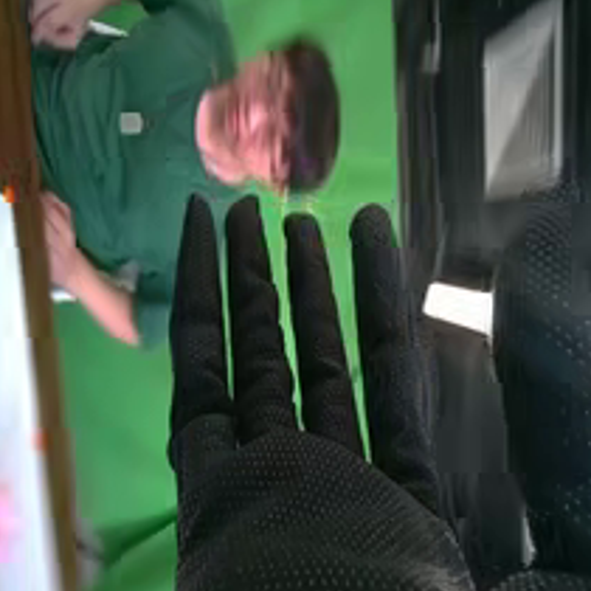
Operator: Let me check the distance from the spot at pixel (102, 572) to the spot at pixel (550, 97).
Options: 12.3 ft | 8.4 ft
Robot: 8.4 ft
Operator: So is the spot at pixel (102, 572) further from the camera than 3 ft, would you say?
Options: No | Yes
Robot: Yes
Operator: Which of these is closer to the viewer: the spot at pixel (18, 116) or the spot at pixel (173, 85)?
Options: the spot at pixel (173, 85) | the spot at pixel (18, 116)
Robot: the spot at pixel (18, 116)
Operator: Where along the depth axis is the spot at pixel (91, 336), counting from the camera?
Options: 8.4 ft | 33.0 ft | 16.7 ft | 4.3 ft
Robot: 4.3 ft
Operator: The spot at pixel (43, 319) or the spot at pixel (142, 578), which one's closer?
Options: the spot at pixel (43, 319) | the spot at pixel (142, 578)
Robot: the spot at pixel (43, 319)
Operator: Say the depth of the spot at pixel (550, 97).
Options: 5.5 ft | 8.8 ft
Robot: 5.5 ft
Operator: Compute the norm of the vector from the spot at pixel (91, 336) to the spot at pixel (173, 85).
Options: 2.8 ft | 3.9 ft
Robot: 2.8 ft
